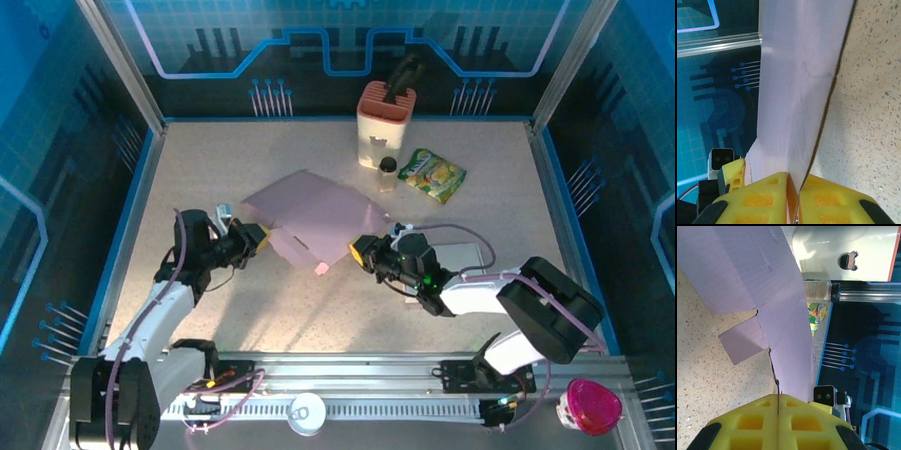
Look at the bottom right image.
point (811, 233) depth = 39 centimetres
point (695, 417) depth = 21 centimetres
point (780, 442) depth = 5 centimetres
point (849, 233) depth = 35 centimetres
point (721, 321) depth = 23 centimetres
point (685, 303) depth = 18 centimetres
